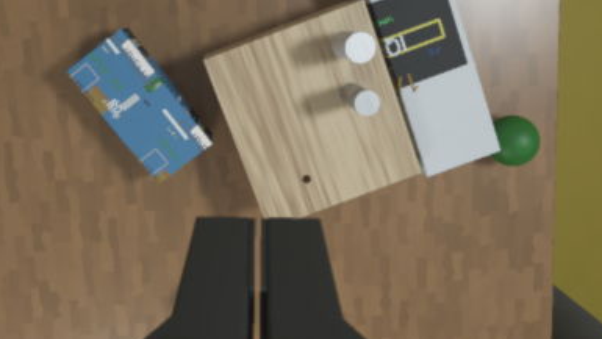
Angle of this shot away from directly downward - 15 degrees
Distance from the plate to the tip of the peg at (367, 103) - 5.2 cm
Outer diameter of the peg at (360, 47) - 2.0 cm
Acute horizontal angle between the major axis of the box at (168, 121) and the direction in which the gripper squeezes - 52 degrees
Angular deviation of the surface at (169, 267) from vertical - 90 degrees
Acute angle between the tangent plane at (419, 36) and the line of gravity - 90 degrees
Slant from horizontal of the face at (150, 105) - 0 degrees
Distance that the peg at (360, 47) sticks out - 5.1 cm
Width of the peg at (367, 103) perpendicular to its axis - 1.7 cm
